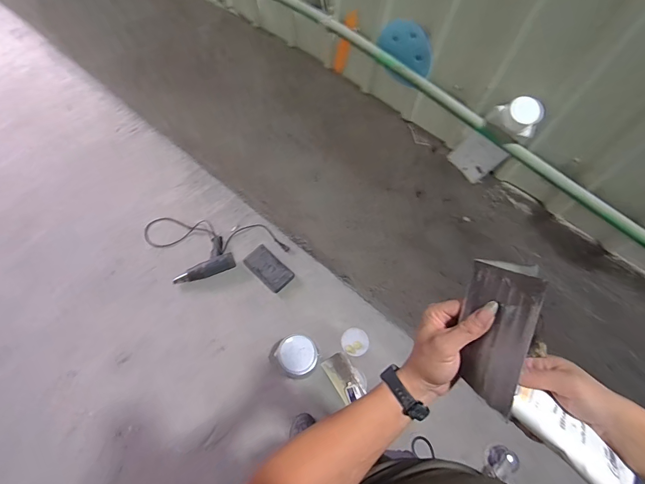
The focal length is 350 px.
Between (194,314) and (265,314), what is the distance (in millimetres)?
294

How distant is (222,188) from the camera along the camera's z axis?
5.999 feet

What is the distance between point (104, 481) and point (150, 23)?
1.527 metres

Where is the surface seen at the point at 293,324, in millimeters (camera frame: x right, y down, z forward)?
(-123, 346, 1497)

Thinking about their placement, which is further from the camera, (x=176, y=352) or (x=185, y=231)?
(x=185, y=231)

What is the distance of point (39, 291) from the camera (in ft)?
4.854

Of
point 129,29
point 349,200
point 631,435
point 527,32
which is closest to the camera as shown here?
point 631,435

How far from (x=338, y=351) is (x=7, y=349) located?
1272mm

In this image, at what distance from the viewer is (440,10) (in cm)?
56.5

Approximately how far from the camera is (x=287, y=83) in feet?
3.113

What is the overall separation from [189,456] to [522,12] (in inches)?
57.76

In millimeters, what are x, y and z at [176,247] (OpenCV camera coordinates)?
(-675, 28, 1630)

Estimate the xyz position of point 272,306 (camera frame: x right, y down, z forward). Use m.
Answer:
(-0.211, 0.274, 1.512)

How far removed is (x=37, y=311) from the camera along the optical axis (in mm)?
1434

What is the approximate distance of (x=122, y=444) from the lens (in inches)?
47.32

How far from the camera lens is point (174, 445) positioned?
1.221m

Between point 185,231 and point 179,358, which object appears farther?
point 185,231

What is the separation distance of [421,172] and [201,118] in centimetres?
100.5

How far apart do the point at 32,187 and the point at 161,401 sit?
1.291 metres

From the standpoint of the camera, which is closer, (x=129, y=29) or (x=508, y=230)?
(x=508, y=230)

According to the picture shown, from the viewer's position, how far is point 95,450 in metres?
1.189

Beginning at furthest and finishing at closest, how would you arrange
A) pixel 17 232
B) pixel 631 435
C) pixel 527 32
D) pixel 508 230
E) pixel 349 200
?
pixel 17 232
pixel 349 200
pixel 508 230
pixel 527 32
pixel 631 435

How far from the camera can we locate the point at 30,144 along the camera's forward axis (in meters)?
1.864
